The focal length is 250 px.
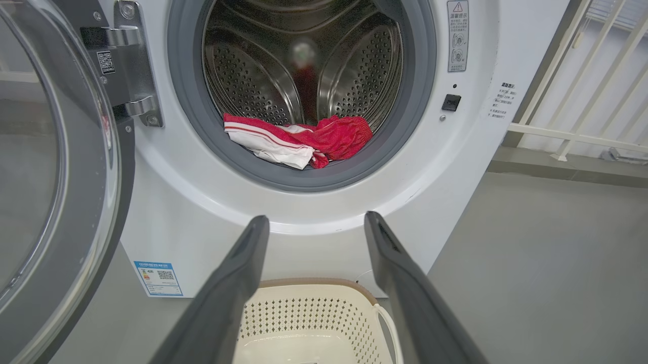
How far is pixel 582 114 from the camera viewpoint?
1.15 meters

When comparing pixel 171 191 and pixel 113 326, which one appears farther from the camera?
pixel 113 326

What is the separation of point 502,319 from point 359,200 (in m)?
0.47

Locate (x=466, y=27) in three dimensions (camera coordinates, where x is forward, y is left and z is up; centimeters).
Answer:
(27.9, -16.7, 17.6)

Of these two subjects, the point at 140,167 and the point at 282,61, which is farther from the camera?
the point at 282,61

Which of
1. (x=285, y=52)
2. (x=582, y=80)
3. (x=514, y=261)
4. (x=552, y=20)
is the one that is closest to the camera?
(x=552, y=20)

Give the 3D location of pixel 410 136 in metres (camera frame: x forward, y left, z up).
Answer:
(0.355, -0.126, 0.060)

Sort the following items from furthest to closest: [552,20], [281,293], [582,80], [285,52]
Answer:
1. [582,80]
2. [285,52]
3. [281,293]
4. [552,20]

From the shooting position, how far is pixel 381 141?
36.4 cm

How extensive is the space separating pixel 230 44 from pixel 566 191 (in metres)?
1.55

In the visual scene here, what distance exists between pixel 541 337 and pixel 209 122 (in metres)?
0.79

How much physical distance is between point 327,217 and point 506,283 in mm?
568

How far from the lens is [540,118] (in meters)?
1.19

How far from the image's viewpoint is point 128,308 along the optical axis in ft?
1.53

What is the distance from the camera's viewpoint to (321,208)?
15.93 inches

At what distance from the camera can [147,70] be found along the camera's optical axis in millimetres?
271

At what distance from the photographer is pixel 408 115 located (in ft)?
1.09

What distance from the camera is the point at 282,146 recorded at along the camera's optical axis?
1.318ft

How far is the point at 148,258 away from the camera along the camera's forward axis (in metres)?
0.41

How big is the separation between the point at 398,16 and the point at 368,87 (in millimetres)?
314

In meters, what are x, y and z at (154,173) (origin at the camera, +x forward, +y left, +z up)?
(0.323, 0.225, 0.006)

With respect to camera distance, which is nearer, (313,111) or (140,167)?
(140,167)

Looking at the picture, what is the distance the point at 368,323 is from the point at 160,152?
414mm
